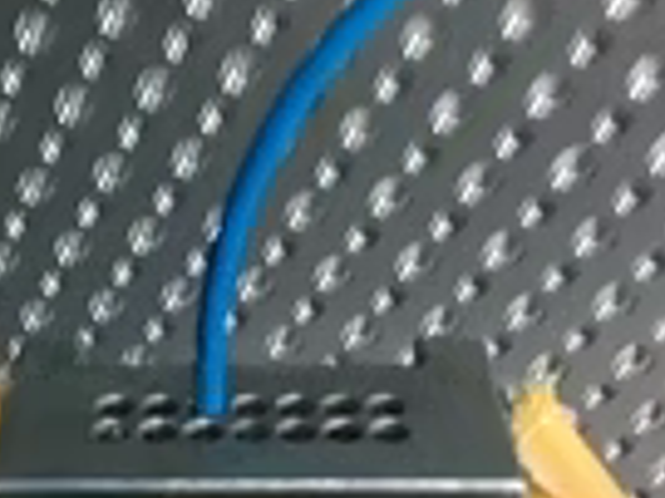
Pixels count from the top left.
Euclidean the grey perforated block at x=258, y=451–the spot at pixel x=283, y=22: 20.0 cm
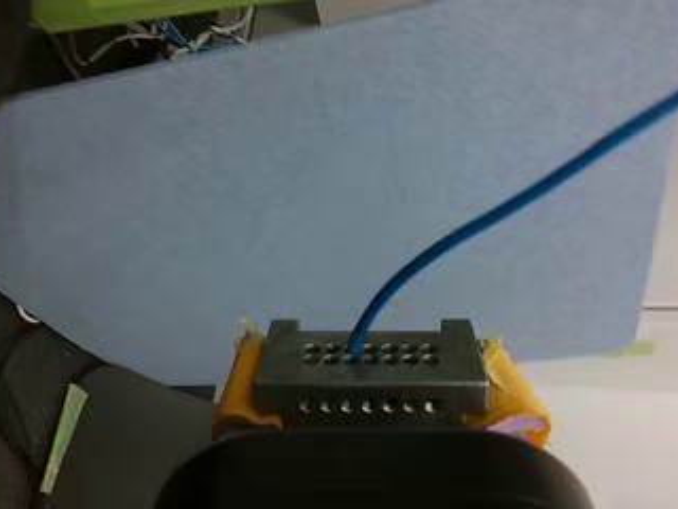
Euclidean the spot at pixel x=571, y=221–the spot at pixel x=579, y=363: 35.8 cm
